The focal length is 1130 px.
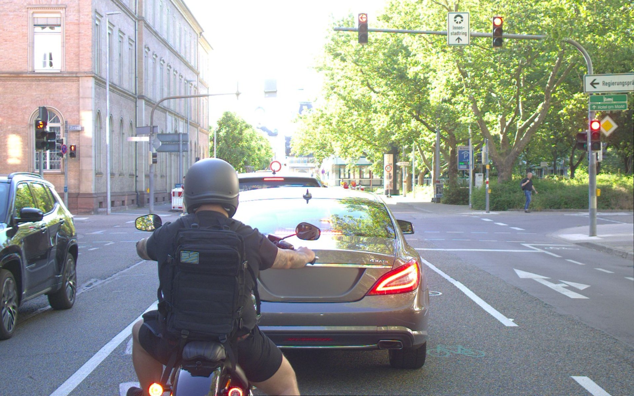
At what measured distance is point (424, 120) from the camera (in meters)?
76.5

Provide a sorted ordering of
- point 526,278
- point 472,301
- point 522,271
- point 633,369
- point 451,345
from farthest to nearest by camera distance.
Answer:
point 522,271
point 526,278
point 472,301
point 451,345
point 633,369

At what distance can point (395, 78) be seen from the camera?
2801 inches

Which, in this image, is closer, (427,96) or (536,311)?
(536,311)

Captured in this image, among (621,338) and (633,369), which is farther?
(621,338)

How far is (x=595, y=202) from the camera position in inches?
2040

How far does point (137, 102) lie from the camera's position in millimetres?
57503

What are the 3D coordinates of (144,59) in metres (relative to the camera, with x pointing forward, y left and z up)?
(59.96, 9.02, 7.08)

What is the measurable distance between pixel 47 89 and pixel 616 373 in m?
42.0

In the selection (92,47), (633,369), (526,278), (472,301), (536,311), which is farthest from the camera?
(92,47)

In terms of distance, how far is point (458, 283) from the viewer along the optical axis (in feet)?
53.9

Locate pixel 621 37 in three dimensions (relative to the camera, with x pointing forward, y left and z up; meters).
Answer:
(49.33, -13.37, 6.78)

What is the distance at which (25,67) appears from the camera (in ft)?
159

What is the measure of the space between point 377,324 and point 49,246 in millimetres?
5474

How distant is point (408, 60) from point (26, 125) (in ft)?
93.9

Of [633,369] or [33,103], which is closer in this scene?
[633,369]

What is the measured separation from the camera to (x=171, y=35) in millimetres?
67915

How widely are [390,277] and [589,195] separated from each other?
150ft

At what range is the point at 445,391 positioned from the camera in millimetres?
8169

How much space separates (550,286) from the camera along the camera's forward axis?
16602 mm

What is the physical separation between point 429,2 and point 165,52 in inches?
649

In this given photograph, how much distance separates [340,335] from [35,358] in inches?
124

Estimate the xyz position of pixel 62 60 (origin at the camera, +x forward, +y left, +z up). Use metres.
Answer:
(48.57, 10.81, 5.69)
